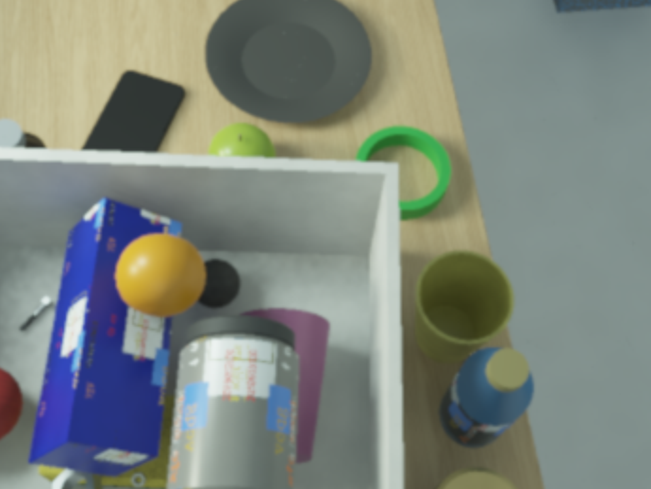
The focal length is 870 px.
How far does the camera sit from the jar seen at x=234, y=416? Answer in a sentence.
That's 60.7 centimeters.
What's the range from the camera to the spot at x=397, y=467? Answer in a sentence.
The depth is 59.2 centimeters.
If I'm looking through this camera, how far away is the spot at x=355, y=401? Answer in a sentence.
It's about 77.9 centimeters away.
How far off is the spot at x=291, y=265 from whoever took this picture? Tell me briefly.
Roughly 83.0 centimeters.
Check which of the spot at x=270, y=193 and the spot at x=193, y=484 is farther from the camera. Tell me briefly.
The spot at x=270, y=193, by depth.
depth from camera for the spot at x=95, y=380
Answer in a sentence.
It's about 64.3 centimeters away.
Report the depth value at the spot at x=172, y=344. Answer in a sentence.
Its depth is about 79.5 centimeters.
